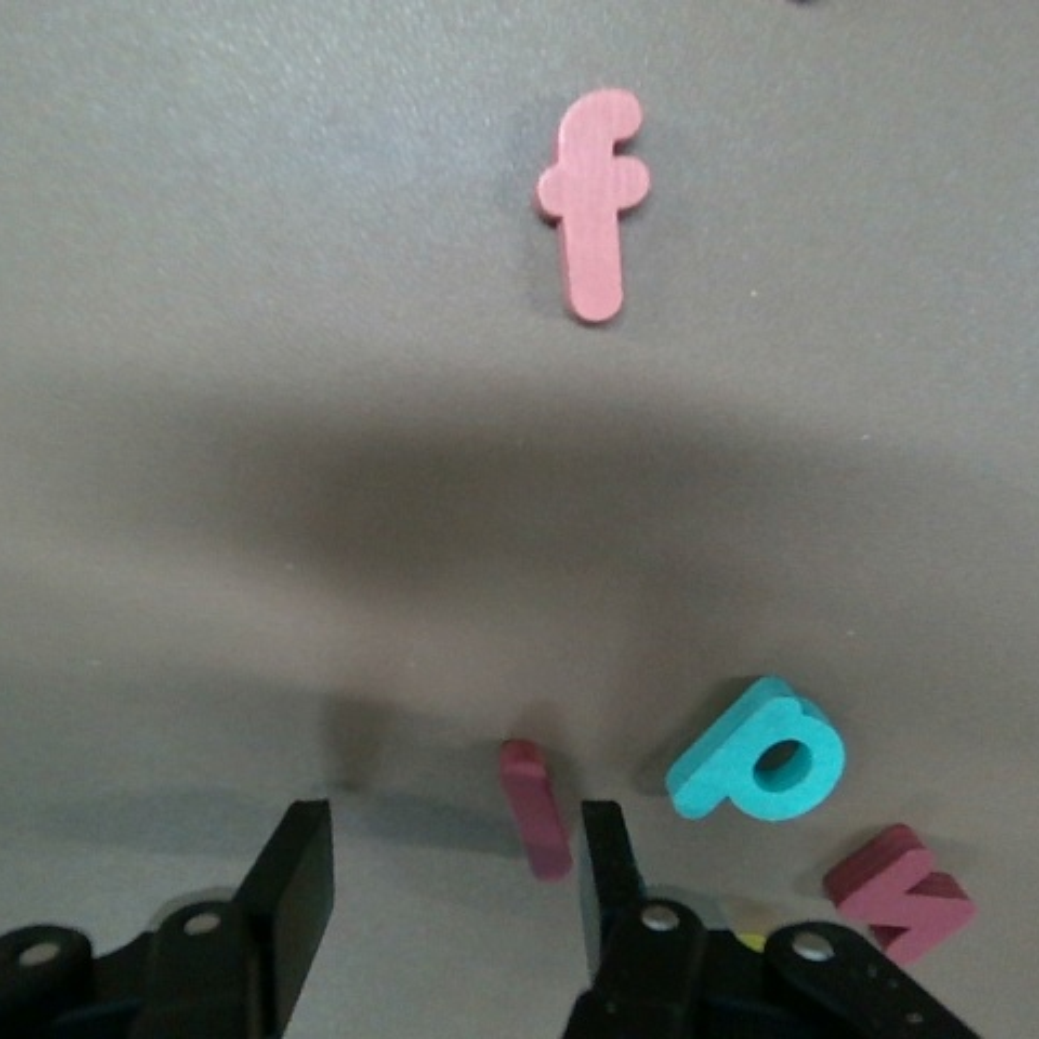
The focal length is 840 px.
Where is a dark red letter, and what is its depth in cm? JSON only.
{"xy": [899, 895], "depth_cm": 16.8}
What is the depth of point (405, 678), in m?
0.156
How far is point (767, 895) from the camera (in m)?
0.175
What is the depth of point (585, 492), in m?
0.147
